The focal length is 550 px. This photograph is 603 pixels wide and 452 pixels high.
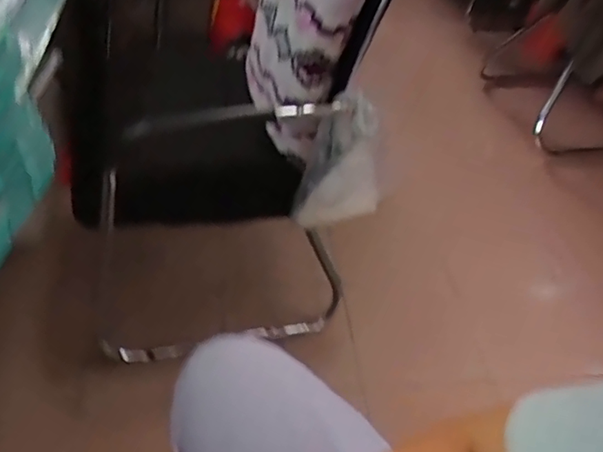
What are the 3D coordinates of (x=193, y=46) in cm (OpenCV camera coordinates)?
(-28.5, -47.3, 145.2)

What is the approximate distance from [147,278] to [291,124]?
56.1cm

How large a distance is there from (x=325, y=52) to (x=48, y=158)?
1.254 ft

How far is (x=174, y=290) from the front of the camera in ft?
4.070

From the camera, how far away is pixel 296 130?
866mm

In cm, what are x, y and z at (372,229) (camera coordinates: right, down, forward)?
(13.8, 0.6, 107.5)

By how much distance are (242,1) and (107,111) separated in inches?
17.37

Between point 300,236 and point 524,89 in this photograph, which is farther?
point 524,89

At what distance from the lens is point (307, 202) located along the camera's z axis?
939 mm

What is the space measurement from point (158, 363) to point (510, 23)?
44.42 inches

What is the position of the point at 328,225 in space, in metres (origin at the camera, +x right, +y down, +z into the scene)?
(0.049, -0.001, 1.009)

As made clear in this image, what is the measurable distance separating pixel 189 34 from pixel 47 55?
706 mm

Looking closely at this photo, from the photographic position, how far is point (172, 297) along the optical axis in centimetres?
125.5

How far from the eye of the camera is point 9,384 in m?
1.246

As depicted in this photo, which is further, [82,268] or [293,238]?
[82,268]

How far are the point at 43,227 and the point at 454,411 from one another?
3.266ft

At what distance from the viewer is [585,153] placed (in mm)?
1441

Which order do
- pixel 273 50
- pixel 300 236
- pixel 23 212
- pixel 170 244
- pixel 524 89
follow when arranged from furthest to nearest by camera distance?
pixel 524 89
pixel 170 244
pixel 300 236
pixel 273 50
pixel 23 212

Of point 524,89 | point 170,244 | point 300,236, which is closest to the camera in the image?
point 300,236

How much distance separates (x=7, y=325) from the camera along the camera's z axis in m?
1.231

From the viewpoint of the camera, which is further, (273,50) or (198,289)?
(198,289)

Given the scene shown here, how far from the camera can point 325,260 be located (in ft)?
3.568

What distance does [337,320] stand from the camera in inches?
47.95
